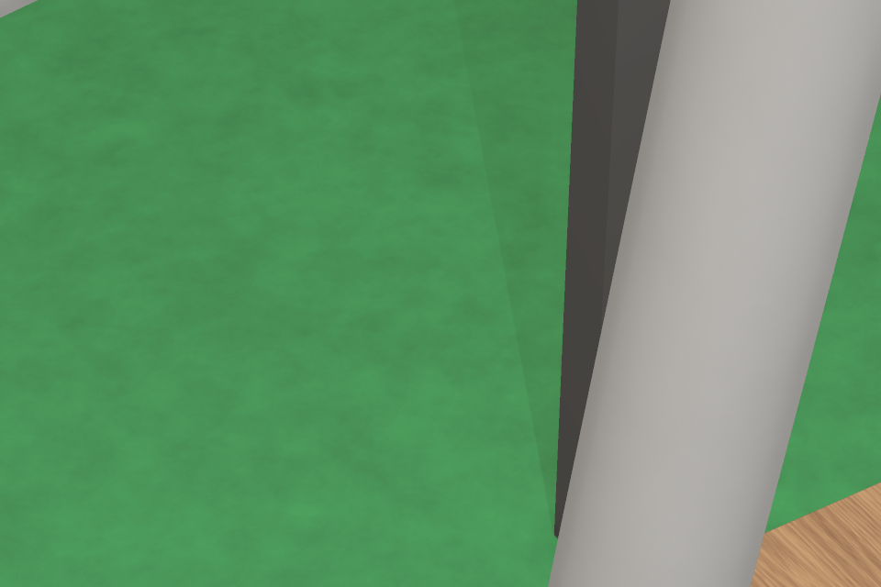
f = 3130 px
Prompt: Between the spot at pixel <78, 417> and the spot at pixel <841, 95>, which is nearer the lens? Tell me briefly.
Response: That would be the spot at pixel <841, 95>.

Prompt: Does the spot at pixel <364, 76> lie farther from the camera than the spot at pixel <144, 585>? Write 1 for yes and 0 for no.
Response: 1

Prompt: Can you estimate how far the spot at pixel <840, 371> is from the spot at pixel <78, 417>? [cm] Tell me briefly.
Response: approx 76 cm

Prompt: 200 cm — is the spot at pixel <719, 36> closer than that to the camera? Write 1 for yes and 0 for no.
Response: 1

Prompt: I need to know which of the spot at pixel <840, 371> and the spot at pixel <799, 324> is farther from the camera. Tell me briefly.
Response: the spot at pixel <840, 371>

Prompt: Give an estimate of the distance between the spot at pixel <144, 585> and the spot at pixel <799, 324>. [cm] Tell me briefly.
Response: About 179 cm, straight-line.

